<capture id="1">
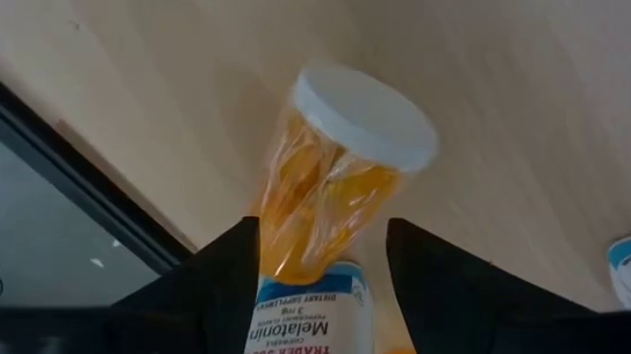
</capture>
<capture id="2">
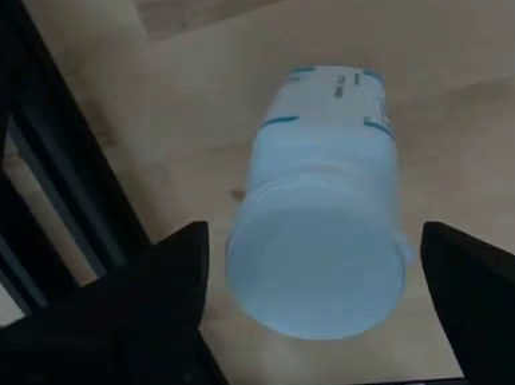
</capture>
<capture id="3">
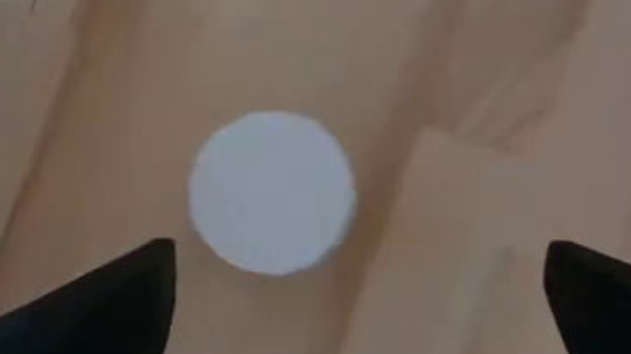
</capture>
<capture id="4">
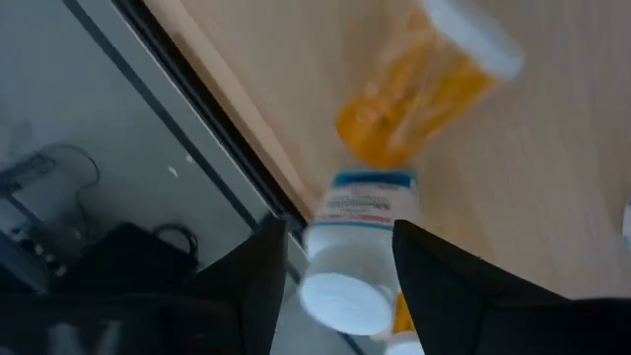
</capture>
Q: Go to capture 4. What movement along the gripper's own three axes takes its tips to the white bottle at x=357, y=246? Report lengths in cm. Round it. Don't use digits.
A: right: one centimetre, down: two centimetres, forward: two centimetres
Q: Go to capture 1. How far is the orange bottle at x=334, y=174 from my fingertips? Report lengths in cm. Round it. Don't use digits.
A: two centimetres
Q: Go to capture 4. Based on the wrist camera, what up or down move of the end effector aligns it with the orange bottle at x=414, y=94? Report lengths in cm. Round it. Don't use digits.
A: up: five centimetres
